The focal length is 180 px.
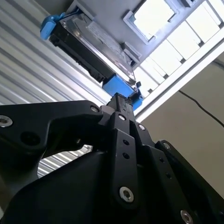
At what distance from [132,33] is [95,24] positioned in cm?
6.5

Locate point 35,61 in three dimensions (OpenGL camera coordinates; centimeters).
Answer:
(-13.7, 9.0, -33.1)

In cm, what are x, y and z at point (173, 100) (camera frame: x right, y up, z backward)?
(24.8, 4.4, -73.7)

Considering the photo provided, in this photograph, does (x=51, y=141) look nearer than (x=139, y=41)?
Yes

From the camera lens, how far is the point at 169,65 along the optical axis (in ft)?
1.100

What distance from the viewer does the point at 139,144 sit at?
103mm

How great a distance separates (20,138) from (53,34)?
126mm

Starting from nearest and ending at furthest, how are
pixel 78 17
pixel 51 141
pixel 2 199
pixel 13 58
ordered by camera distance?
pixel 2 199
pixel 51 141
pixel 78 17
pixel 13 58

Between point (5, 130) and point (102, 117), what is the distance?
53 mm

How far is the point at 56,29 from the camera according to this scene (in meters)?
0.161

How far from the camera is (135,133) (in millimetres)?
114

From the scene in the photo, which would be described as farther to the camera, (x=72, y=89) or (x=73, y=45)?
(x=72, y=89)

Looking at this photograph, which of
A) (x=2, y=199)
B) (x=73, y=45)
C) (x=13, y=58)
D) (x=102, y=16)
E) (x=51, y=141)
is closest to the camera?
(x=2, y=199)

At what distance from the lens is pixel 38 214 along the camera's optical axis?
50 mm

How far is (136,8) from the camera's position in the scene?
0.911 ft

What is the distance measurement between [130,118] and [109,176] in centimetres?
6.3

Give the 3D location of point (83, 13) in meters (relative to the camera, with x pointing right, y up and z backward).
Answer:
(-0.039, 0.135, -0.252)

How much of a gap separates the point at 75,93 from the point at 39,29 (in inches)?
4.94

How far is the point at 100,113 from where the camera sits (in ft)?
0.348

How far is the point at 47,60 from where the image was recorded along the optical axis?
1.082ft

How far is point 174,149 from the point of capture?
0.368ft

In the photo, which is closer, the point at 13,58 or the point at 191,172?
the point at 191,172

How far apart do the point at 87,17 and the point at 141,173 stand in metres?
0.230
